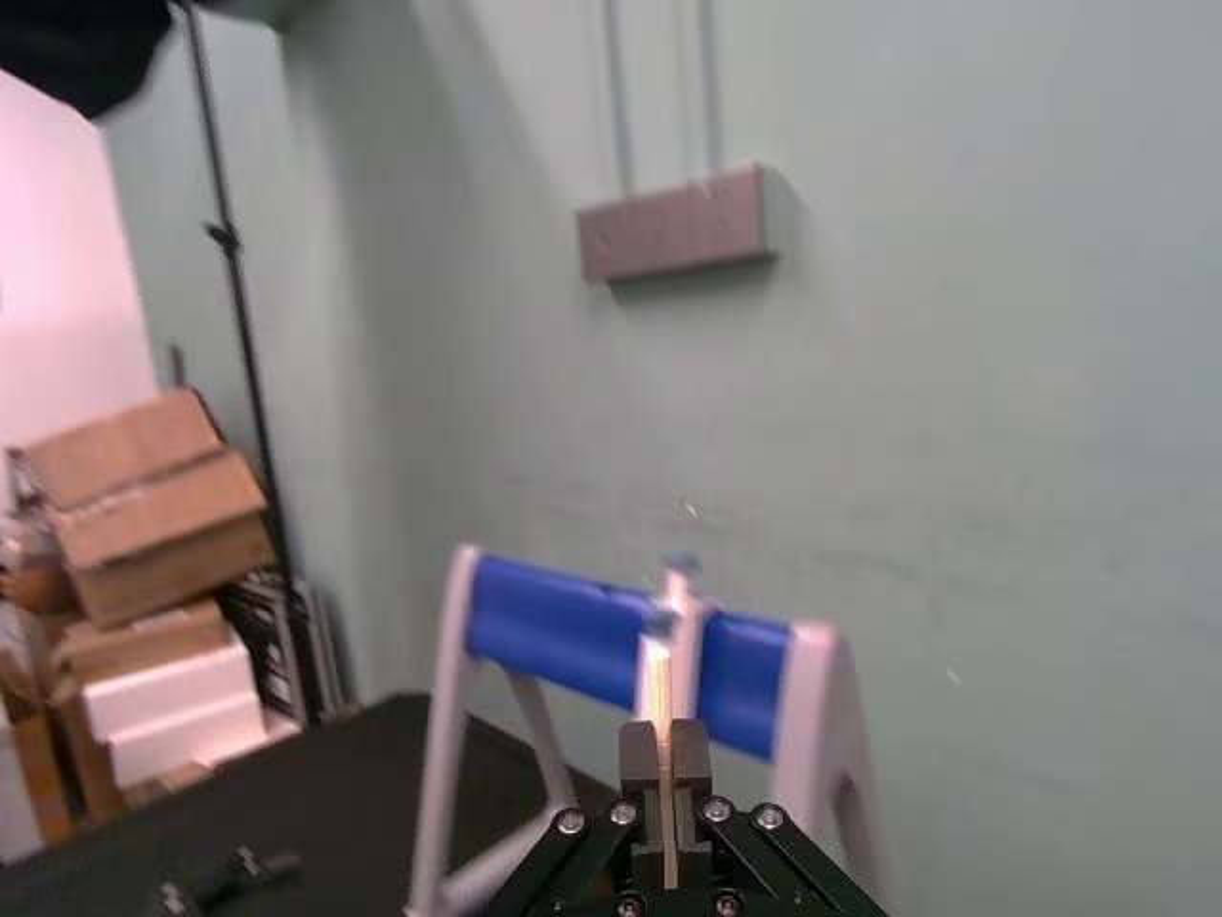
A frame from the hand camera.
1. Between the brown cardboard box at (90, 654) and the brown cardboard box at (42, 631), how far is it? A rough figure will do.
roughly 0.43 metres
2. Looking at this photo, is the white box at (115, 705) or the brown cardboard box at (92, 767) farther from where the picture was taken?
the brown cardboard box
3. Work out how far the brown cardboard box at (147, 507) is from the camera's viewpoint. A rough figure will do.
roughly 1.63 metres
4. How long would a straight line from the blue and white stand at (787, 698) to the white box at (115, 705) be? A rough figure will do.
roughly 1.68 metres
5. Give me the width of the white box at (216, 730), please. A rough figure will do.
roughly 0.11 metres
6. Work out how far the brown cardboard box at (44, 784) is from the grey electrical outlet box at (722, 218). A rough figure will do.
roughly 2.25 metres
